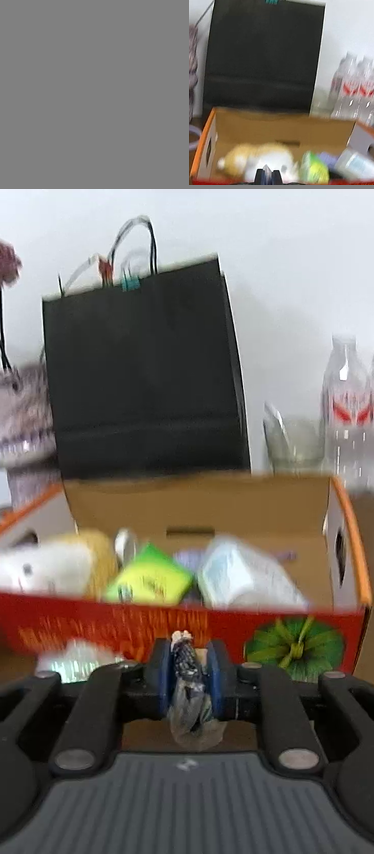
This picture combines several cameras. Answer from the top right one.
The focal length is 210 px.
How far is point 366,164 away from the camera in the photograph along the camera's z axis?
0.283 meters

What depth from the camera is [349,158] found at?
0.304m

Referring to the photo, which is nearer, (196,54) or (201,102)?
(196,54)

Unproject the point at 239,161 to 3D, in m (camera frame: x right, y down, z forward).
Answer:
(-0.059, 0.097, 0.277)

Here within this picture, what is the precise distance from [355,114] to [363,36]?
24.6 cm

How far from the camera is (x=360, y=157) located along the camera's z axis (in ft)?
0.977

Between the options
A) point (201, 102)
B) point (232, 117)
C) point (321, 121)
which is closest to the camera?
point (232, 117)

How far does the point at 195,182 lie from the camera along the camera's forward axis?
0.617 ft

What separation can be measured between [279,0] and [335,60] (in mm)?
256

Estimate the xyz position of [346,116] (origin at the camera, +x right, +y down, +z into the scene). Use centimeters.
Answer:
(19.7, 6.8, 61.0)

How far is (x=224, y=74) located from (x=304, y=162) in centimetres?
25.8

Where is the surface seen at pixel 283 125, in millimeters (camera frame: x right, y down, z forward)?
(5, 68, 434)

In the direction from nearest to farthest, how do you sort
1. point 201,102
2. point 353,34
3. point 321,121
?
point 321,121 < point 201,102 < point 353,34

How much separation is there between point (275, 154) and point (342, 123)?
0.250 m

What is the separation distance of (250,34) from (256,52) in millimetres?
42

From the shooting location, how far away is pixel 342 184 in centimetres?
22.0

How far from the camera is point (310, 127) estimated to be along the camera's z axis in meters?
0.446

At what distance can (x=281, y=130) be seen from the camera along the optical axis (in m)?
0.435

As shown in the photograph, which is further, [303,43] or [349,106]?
[349,106]

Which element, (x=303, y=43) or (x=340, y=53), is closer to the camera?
(x=303, y=43)

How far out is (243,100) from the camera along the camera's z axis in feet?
1.520

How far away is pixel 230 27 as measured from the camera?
0.427 m

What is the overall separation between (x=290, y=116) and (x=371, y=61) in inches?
13.19
